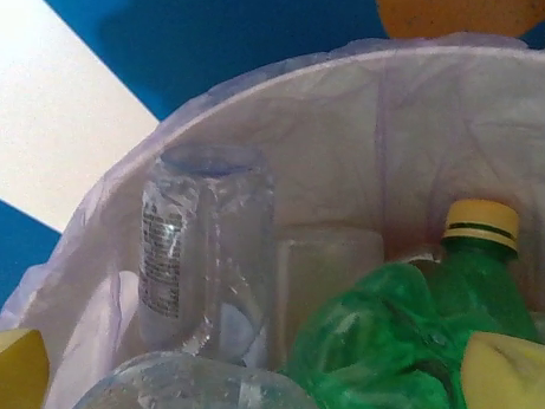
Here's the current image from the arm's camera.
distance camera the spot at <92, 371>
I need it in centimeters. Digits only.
19.5

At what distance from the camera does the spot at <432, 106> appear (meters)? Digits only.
0.177

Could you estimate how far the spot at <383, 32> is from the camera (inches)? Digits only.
10.9

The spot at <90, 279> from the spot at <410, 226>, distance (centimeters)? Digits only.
16.9

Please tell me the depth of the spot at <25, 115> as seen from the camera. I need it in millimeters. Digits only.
251

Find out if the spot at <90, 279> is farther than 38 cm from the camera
Nope

